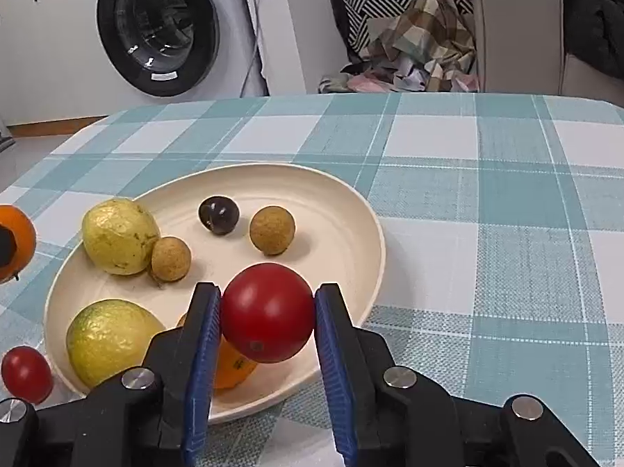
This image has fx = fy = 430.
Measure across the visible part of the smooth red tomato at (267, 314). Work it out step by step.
Actual span ~ 2.9 cm
Endpoints: (267, 263), (267, 363)
Apparent span = 363 - 263 = 100 px
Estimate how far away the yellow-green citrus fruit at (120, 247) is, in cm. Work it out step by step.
Actual span ~ 4.8 cm
Endpoints: (120, 198), (120, 276)
Apparent span = 276 - 198 = 78 px
Depth = focal length * actual span / apparent span = 430 * 4.8 / 78 = 26.5 cm
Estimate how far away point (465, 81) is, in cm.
107.3
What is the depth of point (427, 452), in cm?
5.7
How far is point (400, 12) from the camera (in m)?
1.412
